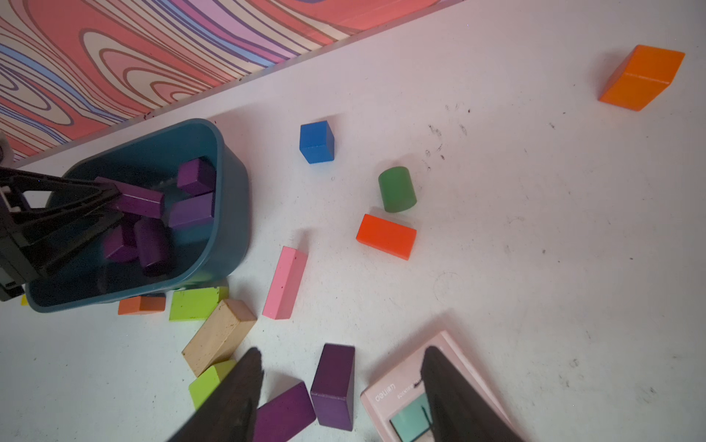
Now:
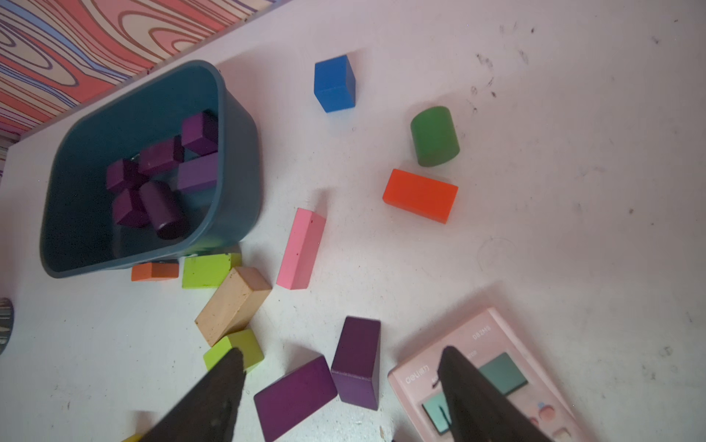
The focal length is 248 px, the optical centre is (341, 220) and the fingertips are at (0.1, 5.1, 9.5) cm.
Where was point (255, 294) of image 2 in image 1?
[242, 324]
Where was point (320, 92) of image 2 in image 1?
[305, 149]
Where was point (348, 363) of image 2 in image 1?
[326, 386]
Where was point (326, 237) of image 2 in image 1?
[308, 272]
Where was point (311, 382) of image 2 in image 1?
[292, 407]
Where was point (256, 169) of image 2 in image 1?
[246, 210]
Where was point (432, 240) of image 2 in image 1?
[398, 274]
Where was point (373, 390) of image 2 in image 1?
[348, 411]
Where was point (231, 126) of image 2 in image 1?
[227, 174]
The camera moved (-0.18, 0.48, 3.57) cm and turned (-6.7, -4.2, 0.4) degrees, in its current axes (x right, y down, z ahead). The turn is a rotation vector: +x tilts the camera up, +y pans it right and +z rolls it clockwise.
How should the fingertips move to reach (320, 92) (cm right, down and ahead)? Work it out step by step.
In image 1: (305, 149)
Lens distortion: small, but non-square pixels can throw off triangulation
Depth by eye ≈ 21.9 cm
Right of the camera ≈ -1.8 cm
Down from the camera ≈ -10.6 cm
From the fingertips = (right, down, depth) - fingertips = (-1.8, -10.6, 21.9) - (0.1, 5.1, 9.5) = (-1.9, -15.7, 12.4) cm
If I closed now, would that point be between the fingertips? no
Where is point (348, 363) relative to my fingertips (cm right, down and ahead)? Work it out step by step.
In image 1: (326, 386)
Lens distortion: small, but non-square pixels can throw off triangulation
Depth by eye ≈ 17.2 cm
Right of the camera ≈ 0.5 cm
Down from the camera ≈ 9.3 cm
From the fingertips = (right, down, depth) - fingertips = (0.5, 9.3, 17.2) - (0.1, 5.1, 9.5) = (0.4, 4.2, 7.7) cm
If I closed now, would that point be between the fingertips? no
